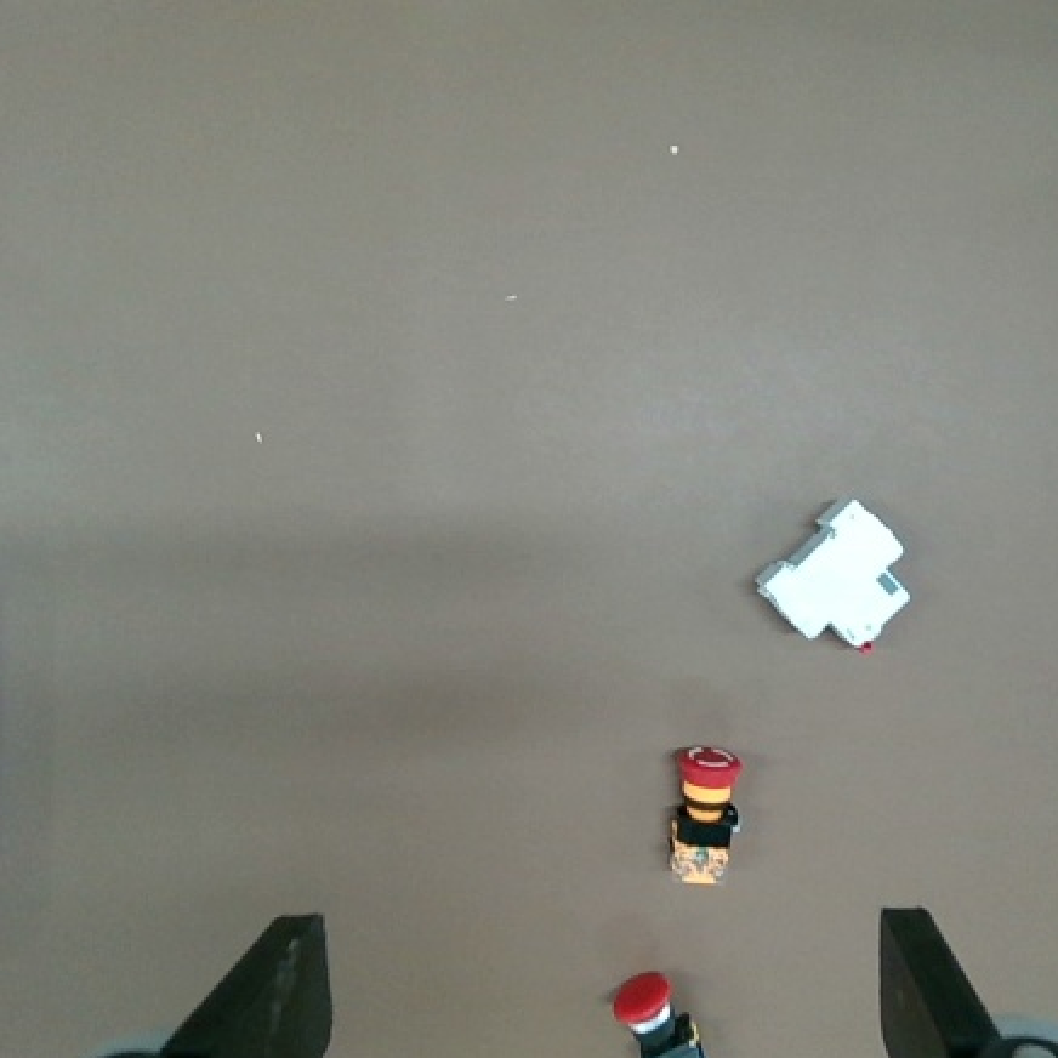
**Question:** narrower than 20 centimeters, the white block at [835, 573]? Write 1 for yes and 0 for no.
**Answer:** 1

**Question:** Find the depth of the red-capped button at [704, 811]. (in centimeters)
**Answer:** 56.4 centimeters

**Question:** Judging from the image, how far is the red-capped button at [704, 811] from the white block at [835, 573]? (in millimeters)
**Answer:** 162 millimeters

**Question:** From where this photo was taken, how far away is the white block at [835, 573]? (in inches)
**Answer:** 21.5 inches

